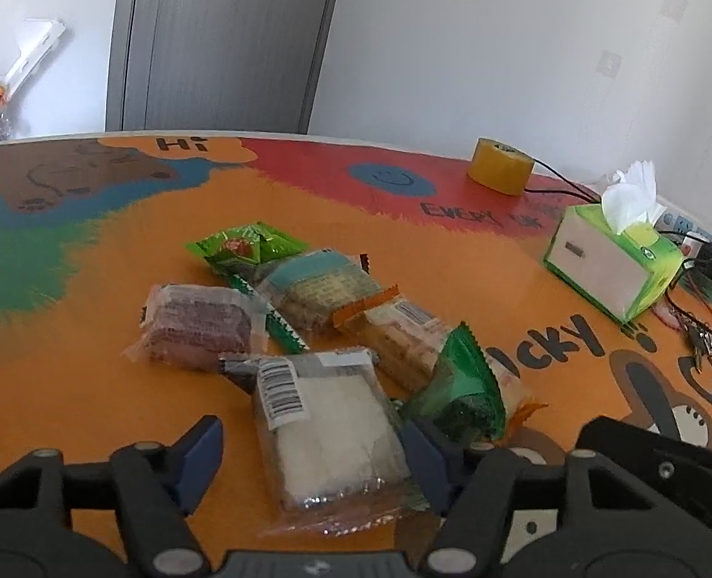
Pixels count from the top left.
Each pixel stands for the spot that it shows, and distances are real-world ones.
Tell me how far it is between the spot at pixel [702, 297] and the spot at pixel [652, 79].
Roughly 0.461 meters in a straight line.
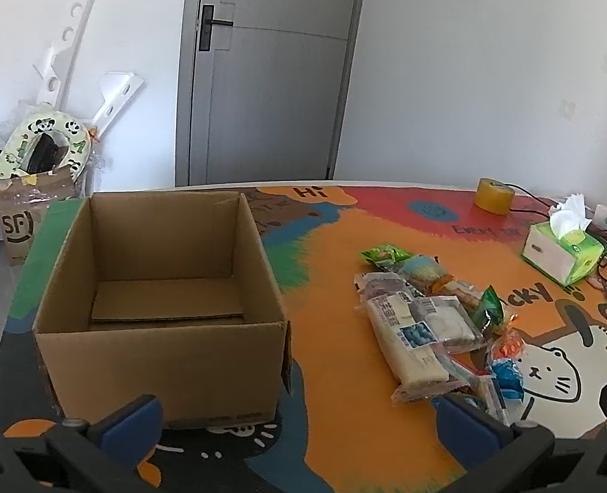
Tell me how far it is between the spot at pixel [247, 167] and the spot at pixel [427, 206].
Roughly 1.575 meters in a straight line.
